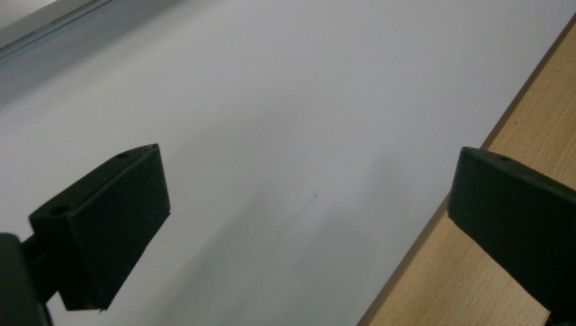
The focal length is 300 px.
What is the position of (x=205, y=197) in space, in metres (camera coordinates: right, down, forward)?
(-0.038, 0.016, 0.136)

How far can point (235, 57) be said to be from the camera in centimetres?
17.9

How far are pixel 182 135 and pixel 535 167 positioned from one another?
0.614 feet

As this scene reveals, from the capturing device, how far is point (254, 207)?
0.133 meters

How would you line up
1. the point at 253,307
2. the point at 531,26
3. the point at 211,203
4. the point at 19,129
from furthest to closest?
the point at 531,26 > the point at 19,129 > the point at 211,203 > the point at 253,307

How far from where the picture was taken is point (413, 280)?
13.0 centimetres

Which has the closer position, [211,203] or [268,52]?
[211,203]

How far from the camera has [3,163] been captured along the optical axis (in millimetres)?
146

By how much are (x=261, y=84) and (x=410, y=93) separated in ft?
0.276

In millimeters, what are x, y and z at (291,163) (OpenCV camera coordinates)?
(2, 0, 144)

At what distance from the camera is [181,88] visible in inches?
6.62

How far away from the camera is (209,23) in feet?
0.638

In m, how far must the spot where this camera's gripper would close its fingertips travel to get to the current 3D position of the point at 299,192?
0.028

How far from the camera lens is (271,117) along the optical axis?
0.157 meters

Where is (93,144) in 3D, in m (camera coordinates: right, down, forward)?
(-0.101, -0.010, 0.151)

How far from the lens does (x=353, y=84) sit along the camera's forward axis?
0.548 ft

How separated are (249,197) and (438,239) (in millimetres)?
91

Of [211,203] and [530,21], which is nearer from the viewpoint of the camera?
[211,203]

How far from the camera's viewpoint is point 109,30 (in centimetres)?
19.3

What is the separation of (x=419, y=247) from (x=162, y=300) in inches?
4.46

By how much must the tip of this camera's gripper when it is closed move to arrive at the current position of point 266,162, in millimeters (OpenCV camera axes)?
(-20, -2, 32)

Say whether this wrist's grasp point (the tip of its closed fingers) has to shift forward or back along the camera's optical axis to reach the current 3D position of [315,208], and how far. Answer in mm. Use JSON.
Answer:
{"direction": "forward", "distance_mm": 21}

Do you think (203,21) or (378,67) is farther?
(203,21)

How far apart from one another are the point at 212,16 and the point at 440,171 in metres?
0.171

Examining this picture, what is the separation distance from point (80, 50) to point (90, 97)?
42 millimetres

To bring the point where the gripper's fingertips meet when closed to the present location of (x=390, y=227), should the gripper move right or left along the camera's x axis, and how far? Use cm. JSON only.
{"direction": "right", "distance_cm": 3.5}

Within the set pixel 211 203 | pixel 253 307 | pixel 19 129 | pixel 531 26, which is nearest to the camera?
pixel 253 307
